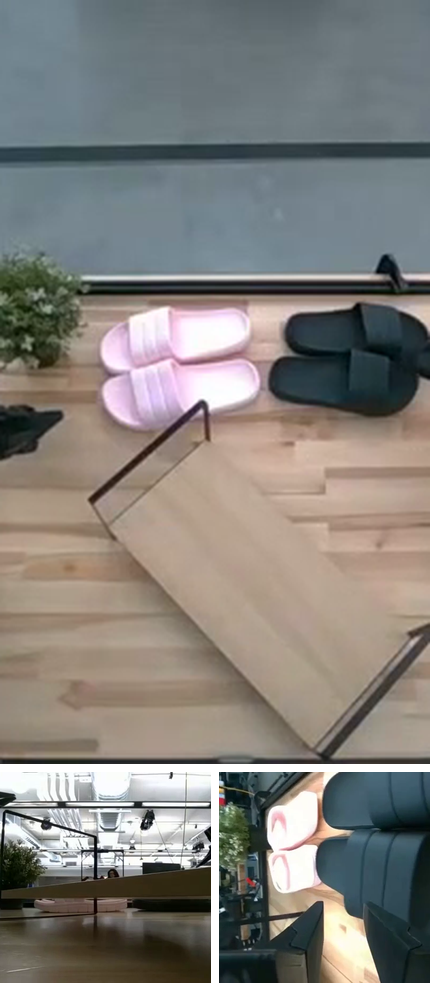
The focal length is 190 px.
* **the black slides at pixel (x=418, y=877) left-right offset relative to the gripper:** Right by 5.8 cm.
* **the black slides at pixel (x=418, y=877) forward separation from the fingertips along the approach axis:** 4.1 cm.
